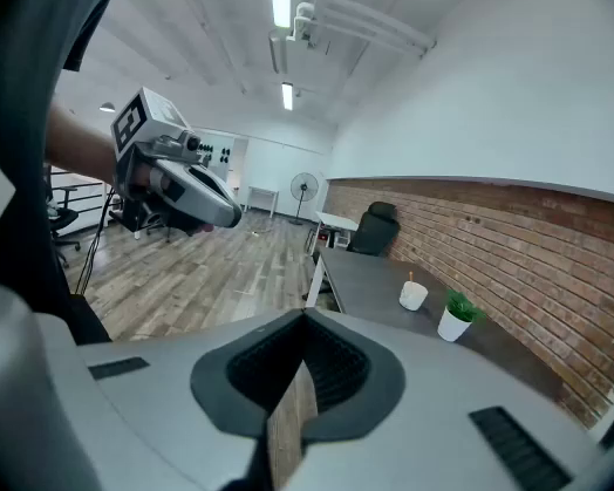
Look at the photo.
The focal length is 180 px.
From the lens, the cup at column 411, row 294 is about 63.1 cm away.
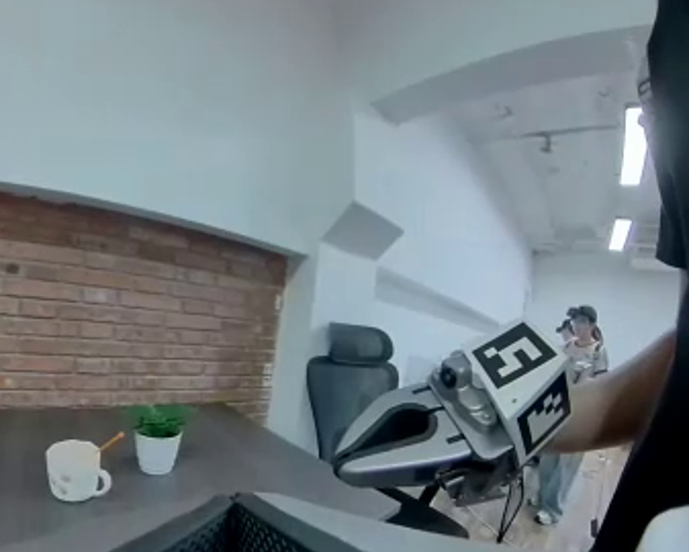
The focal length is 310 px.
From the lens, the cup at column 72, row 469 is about 30.8 cm away.
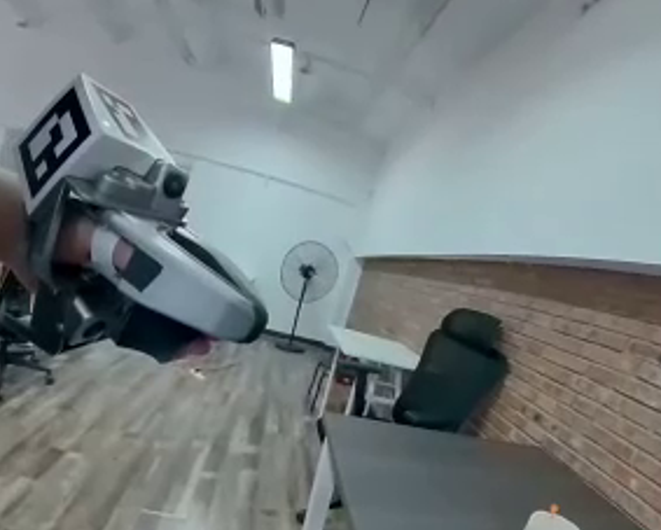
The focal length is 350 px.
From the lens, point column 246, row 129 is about 464.5 cm away.
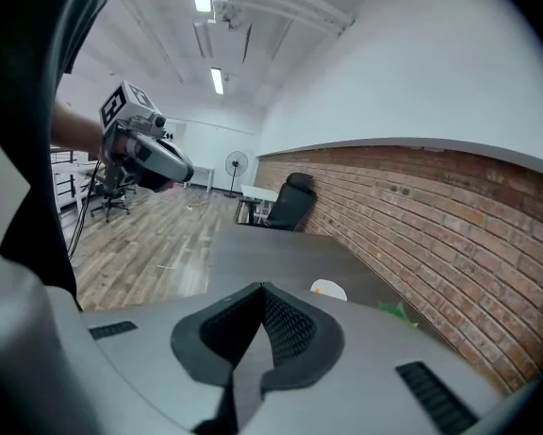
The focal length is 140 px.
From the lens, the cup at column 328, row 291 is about 37.7 cm away.
